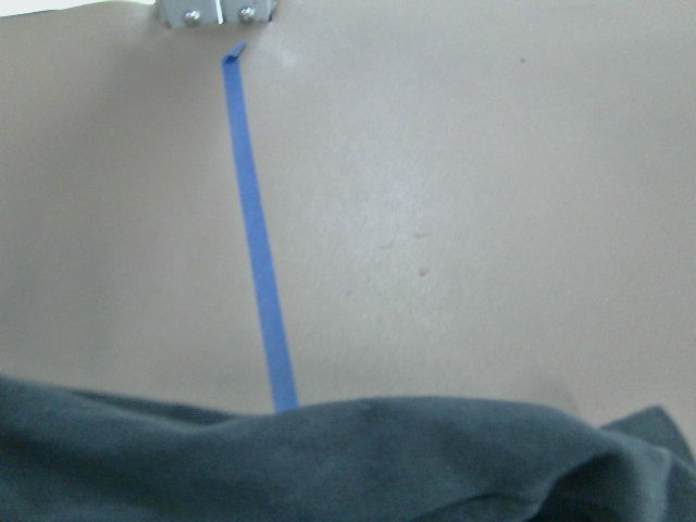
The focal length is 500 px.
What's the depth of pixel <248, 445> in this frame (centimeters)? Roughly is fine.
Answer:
Around 18 centimeters
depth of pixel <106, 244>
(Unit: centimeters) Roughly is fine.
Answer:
Around 23 centimeters
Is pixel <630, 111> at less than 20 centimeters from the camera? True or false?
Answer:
False
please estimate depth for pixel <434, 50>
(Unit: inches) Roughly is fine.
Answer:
Around 13 inches
